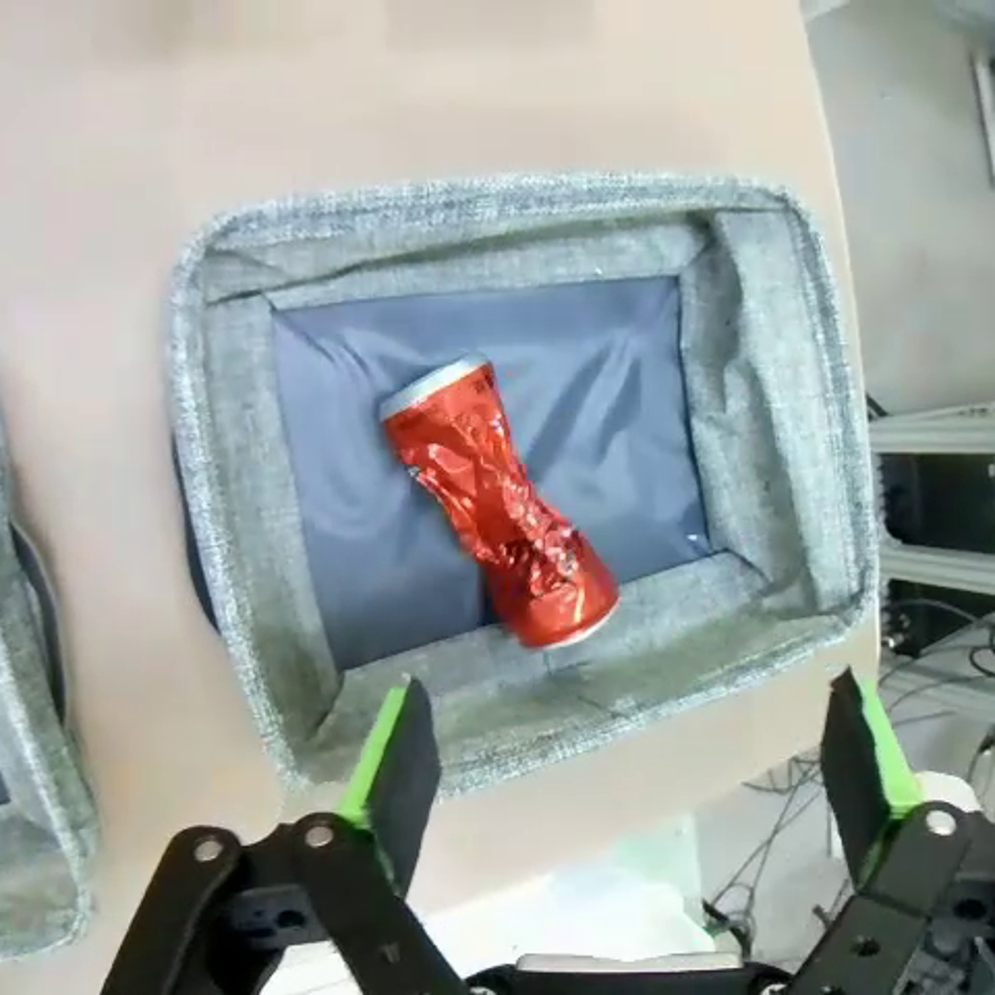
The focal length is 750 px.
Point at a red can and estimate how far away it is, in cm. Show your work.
Location: (498, 502)
Edges: (423, 378), (576, 639)
Span in the image = √((576 − 423)² + (639 − 378)²) = 303 px
True span ≈ 12.5 cm
Distance from the camera = focal length × true span ÷ span in the image = 750 × 12.5 ÷ 303 = 30.9 cm
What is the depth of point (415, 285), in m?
0.313
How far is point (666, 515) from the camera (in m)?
0.392
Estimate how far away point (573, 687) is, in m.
0.344
